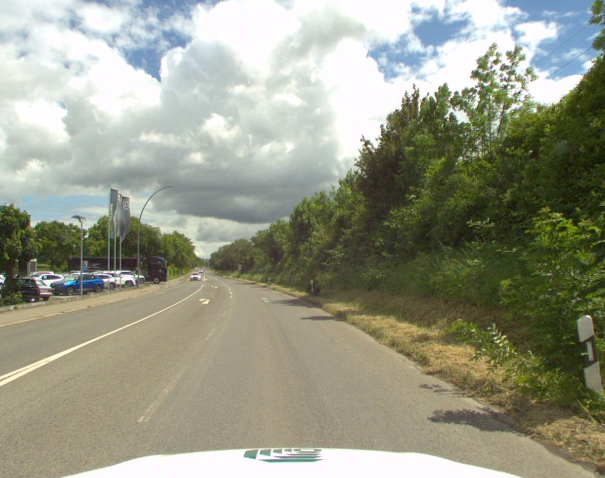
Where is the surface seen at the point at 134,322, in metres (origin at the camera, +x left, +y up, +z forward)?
(5.32, -2.61, 14.65)

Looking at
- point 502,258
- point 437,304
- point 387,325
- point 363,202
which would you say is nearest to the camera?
point 502,258

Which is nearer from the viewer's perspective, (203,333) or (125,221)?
(203,333)

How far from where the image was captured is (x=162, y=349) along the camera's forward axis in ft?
30.0

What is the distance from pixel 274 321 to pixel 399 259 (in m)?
6.37

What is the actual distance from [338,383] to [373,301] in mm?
10989

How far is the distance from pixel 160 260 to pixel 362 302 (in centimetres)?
5170

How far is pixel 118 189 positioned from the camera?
42.9m

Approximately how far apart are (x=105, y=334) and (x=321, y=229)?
41065mm

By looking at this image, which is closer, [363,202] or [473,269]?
[473,269]

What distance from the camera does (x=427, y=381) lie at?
249 inches

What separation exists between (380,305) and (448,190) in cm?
419

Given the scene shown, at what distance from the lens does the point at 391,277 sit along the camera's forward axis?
16799 mm

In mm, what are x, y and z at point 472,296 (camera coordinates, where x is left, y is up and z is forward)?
(-3589, -1240, 10403)

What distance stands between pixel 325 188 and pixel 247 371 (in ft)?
122

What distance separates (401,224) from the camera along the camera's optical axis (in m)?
20.0

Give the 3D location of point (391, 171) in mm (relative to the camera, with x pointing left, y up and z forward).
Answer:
(-4048, 3018, 22581)

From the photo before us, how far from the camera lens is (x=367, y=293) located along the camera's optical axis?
756 inches

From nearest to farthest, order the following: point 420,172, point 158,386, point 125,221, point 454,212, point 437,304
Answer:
point 158,386, point 437,304, point 454,212, point 420,172, point 125,221

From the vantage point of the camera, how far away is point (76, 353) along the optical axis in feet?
29.1

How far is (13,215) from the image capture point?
22808 millimetres

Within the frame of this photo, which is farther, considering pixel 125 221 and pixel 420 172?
pixel 125 221

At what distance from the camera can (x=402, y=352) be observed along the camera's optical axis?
8.68m
